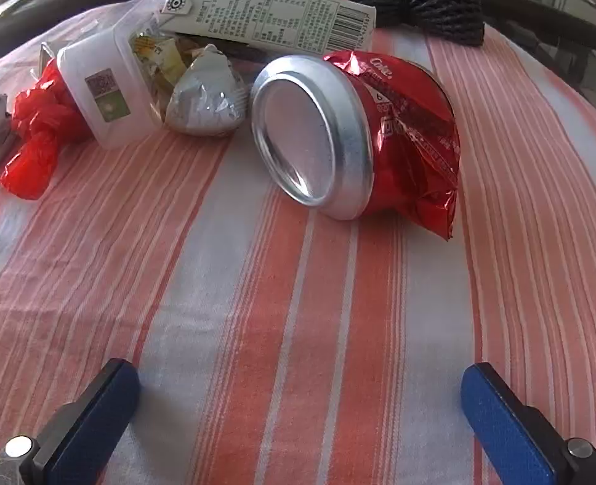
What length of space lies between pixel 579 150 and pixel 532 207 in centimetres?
7.5

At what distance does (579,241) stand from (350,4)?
16.1 cm

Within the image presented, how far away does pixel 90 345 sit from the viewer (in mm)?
113

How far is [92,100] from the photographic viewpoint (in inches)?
5.81

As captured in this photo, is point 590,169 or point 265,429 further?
point 590,169

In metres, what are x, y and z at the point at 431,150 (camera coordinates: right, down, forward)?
(0.043, -0.030, 0.114)

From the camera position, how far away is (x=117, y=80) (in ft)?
0.472

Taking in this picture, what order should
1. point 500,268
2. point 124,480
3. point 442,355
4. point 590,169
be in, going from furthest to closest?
point 590,169, point 500,268, point 442,355, point 124,480

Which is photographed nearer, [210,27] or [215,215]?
[215,215]

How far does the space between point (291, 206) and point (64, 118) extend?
0.125 metres

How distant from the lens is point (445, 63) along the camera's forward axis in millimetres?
239

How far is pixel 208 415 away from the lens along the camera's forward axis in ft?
0.332

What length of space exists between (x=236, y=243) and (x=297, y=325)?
0.040 m

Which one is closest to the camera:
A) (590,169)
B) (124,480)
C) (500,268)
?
(124,480)

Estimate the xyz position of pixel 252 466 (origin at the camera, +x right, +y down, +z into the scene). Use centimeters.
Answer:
(-1.3, 6.2, 9.2)

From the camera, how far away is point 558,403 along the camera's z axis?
9.7cm

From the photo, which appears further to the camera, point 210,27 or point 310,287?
point 210,27

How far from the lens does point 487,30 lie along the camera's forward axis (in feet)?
0.932

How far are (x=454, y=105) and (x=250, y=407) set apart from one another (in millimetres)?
198

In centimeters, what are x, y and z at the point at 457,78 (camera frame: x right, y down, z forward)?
(10.7, -11.2, 22.5)

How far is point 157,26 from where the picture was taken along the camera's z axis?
0.174 meters

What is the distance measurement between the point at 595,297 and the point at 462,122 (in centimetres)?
11.9

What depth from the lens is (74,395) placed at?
101mm
